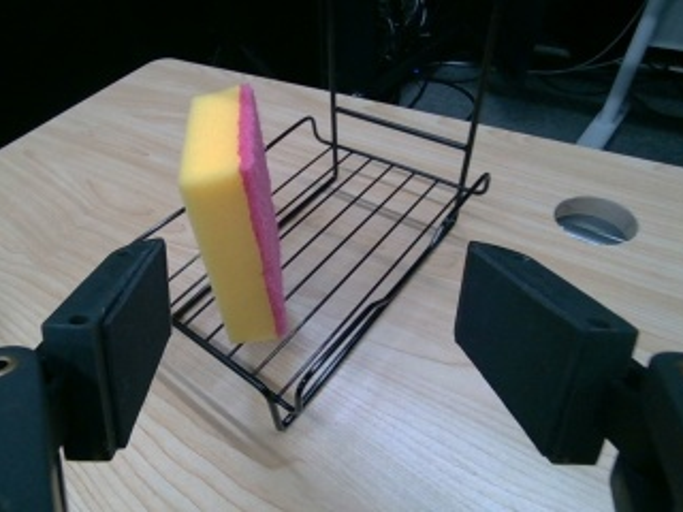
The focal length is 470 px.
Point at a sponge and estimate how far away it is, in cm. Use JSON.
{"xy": [231, 214], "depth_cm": 18.0}
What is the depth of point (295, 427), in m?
0.25
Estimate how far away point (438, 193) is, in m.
0.36
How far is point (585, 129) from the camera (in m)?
1.44
